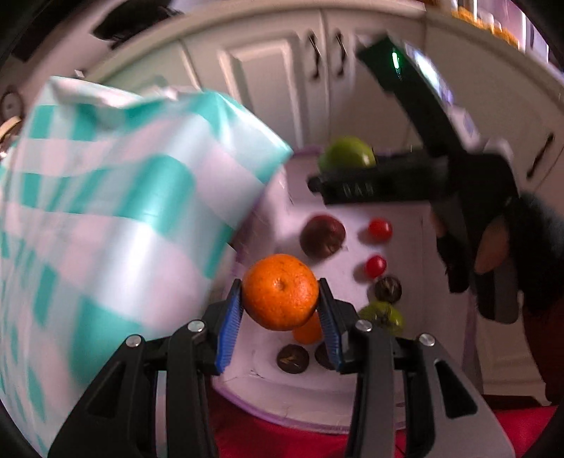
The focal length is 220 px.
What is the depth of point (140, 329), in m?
0.100
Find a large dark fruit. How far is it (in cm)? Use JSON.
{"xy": [323, 235], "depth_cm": 27.9}
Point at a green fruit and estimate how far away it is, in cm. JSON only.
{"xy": [382, 314], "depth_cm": 22.1}
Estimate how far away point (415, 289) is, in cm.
27.0
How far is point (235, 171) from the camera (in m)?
0.203
